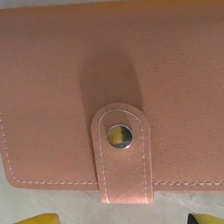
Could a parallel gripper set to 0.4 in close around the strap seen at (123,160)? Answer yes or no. no
